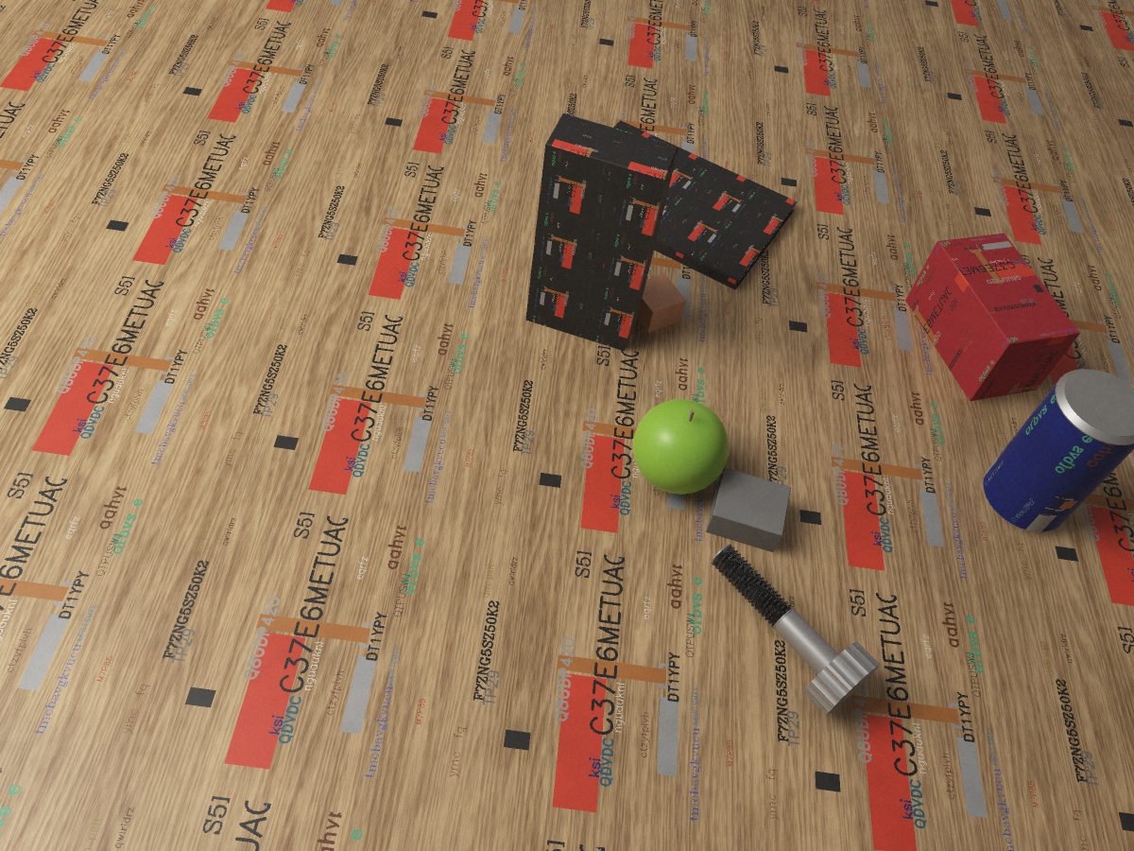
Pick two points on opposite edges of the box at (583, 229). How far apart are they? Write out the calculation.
True span ≈ 9.0 cm
Endpoints: (537, 218), (654, 246)
Span in the image = sqrt((654 - 537)^2 + (246 - 218)^2) = 120 px
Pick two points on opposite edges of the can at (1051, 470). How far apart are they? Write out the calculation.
True span ≈ 13.1 cm
Endpoints: (1009, 522), (1123, 381)
Span in the image = sqrt((1123 - 1009)^2 + (522 - 381)^2) = 181 px
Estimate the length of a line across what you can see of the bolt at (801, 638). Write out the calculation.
True span ≈ 12.5 cm
Endpoints: (716, 553), (853, 690)
Span in the image = sqrt((853 - 716)^2 + (690 - 553)^2) = 194 px
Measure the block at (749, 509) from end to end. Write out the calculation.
True span ≈ 5.3 cm
Endpoints: (713, 499), (785, 520)
Span in the image = sqrt((785 - 713)^2 + (520 - 499)^2) = 75 px
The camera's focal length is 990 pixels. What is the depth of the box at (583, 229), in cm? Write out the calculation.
Distance from the camera = focal length * true span / span in the image = 990 * 9.0 / 120 = 74.2 cm
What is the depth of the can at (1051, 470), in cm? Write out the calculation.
Distance from the camera = focal length * true span / span in the image = 990 * 13.1 / 181 = 71.7 cm
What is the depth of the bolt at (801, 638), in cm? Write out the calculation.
Distance from the camera = focal length * true span / span in the image = 990 * 12.5 / 194 = 63.8 cm
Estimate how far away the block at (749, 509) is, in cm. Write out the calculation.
Distance from the camera = focal length * true span / span in the image = 990 * 5.3 / 75 = 70.0 cm
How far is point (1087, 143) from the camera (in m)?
1.083
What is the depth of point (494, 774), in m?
0.603
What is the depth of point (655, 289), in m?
0.835
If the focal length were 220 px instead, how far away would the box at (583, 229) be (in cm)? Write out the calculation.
Distance from the camera = focal length * true span / span in the image = 220 * 9.0 / 120 = 16.5 cm
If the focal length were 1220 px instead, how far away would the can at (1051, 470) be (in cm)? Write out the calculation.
Distance from the camera = focal length * true span / span in the image = 1220 * 13.1 / 181 = 88.3 cm
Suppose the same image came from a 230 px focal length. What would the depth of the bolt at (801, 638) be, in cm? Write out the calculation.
Distance from the camera = focal length * true span / span in the image = 230 * 12.5 / 194 = 14.8 cm
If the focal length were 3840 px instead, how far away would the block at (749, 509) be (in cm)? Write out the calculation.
Distance from the camera = focal length * true span / span in the image = 3840 * 5.3 / 75 = 271.4 cm
